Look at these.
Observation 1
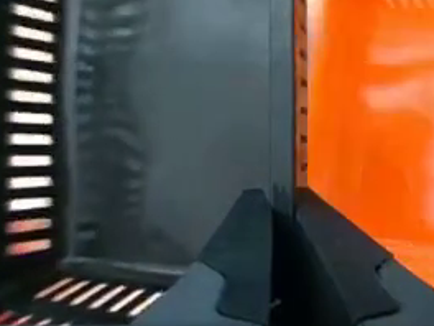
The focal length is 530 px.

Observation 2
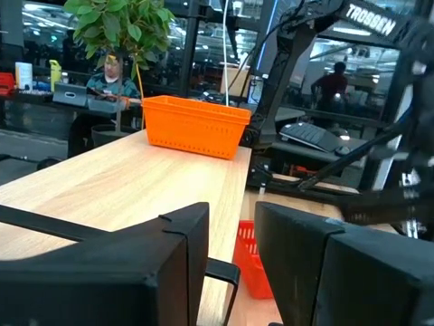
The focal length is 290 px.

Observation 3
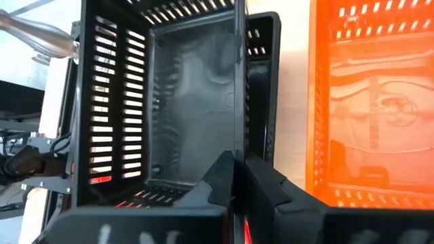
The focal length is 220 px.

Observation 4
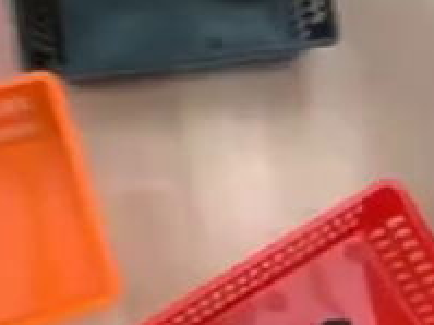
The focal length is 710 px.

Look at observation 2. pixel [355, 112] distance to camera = 2779 millimeters
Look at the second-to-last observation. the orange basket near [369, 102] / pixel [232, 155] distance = 282 millimeters
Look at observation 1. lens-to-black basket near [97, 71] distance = 189 millimeters
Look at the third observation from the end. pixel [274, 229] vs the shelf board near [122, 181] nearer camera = pixel [274, 229]
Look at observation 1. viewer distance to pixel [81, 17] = 192 millimeters
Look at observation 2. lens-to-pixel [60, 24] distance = 2636 millimeters
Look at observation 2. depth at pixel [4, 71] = 1575 millimeters
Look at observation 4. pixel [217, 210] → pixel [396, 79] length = 134 millimeters
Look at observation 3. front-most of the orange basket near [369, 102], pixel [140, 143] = pixel [140, 143]
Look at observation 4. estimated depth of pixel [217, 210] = 394 millimeters
